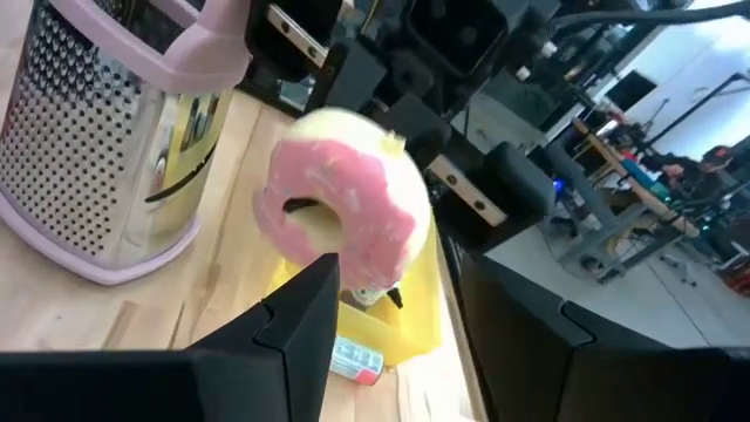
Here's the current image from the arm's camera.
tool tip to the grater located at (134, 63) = 20.2 centimeters.
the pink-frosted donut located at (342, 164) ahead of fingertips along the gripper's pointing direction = 3.0 centimeters.
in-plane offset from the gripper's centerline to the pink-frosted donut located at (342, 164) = 2.0 centimeters to the left, 2.4 centimeters up.
